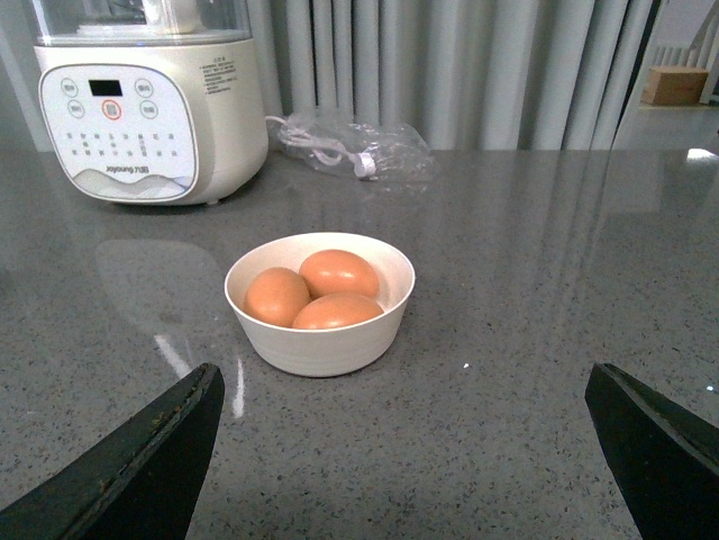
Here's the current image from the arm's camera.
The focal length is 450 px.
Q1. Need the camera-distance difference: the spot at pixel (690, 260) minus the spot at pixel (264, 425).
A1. 15.1 cm more distance.

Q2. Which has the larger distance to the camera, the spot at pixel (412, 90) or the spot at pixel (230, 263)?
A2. It's the spot at pixel (412, 90).

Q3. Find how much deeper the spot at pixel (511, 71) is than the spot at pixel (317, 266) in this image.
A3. 35.6 cm, approximately.

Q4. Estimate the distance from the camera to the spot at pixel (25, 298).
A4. The spot at pixel (25, 298) sits about 34.9 cm away.

